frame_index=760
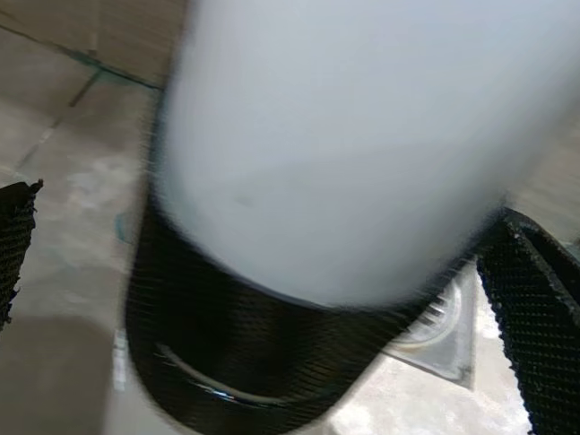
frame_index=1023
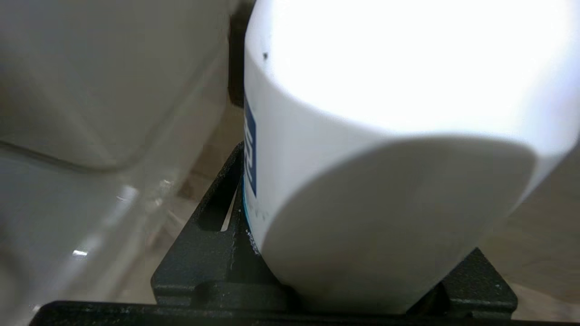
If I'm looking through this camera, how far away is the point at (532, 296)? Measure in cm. 52.7
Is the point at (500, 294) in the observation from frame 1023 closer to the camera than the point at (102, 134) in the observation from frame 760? Yes
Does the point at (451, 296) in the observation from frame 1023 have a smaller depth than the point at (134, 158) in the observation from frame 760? Yes
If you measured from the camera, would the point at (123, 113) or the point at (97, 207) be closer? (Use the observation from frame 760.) point at (97, 207)
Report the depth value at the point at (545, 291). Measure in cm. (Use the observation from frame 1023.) 51.6
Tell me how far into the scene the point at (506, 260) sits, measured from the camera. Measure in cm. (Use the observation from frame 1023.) 47.6
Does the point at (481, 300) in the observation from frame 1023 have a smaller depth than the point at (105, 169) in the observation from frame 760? Yes
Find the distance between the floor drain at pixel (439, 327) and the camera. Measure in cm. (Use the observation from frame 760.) 33.8
